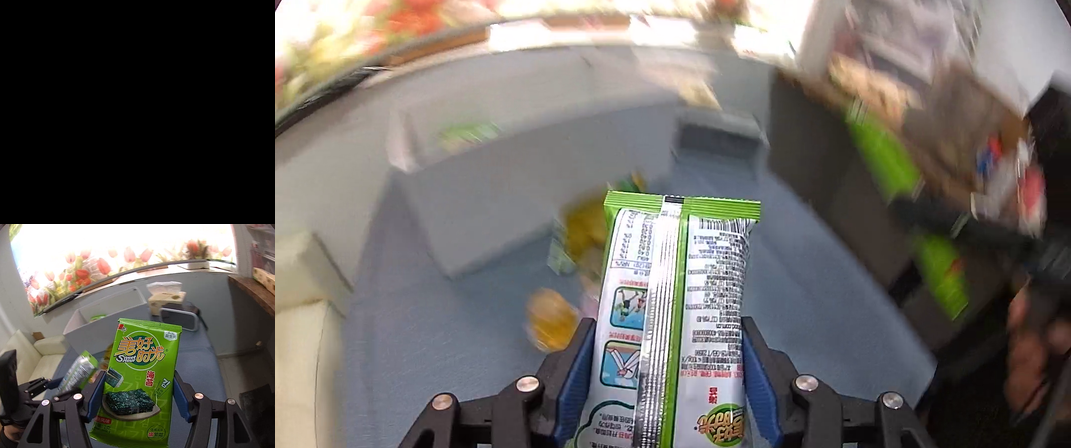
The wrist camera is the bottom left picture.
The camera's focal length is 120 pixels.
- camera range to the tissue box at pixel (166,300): 39.1cm
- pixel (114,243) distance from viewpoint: 43.2cm
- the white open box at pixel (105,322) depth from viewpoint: 33.0cm
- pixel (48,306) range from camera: 65.1cm
